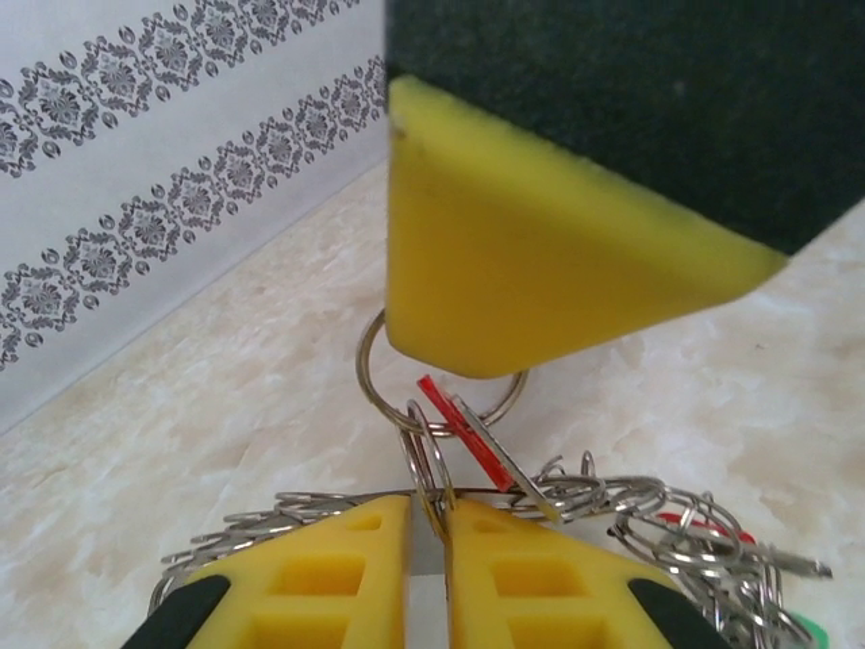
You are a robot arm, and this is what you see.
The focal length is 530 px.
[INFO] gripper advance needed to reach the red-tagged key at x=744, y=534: 8.5 centimetres
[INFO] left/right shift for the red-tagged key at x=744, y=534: 12.7 centimetres right
